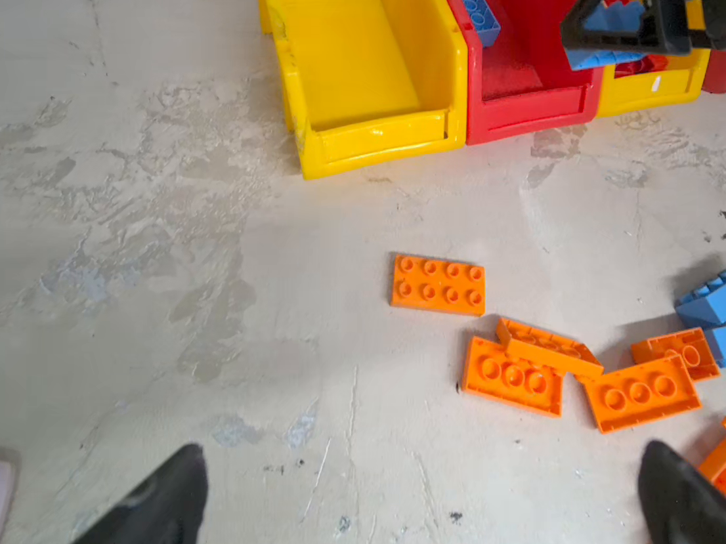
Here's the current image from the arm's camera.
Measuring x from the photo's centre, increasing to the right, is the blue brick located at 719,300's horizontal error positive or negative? positive
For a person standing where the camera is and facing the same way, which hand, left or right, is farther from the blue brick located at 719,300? left
